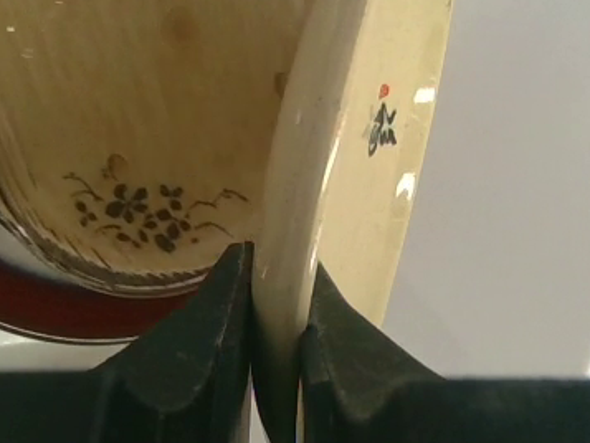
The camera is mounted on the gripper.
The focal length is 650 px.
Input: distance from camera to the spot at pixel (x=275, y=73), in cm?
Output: The estimated depth of the spot at pixel (x=275, y=73) from the camera is 21.4 centimeters.
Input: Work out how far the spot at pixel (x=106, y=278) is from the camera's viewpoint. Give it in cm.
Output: Along the camera's viewing axis, the spot at pixel (x=106, y=278) is 18.9 centimeters out.
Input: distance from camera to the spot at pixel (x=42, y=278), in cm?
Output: The distance between the lens and the spot at pixel (x=42, y=278) is 19.3 centimeters.
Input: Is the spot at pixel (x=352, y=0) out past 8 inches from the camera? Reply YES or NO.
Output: NO
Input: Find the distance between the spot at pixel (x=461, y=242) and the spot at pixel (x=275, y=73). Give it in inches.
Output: From the spot at pixel (x=461, y=242) to the spot at pixel (x=275, y=73) it is 5.4 inches.
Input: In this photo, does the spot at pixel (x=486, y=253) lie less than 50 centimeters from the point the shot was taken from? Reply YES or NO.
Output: YES
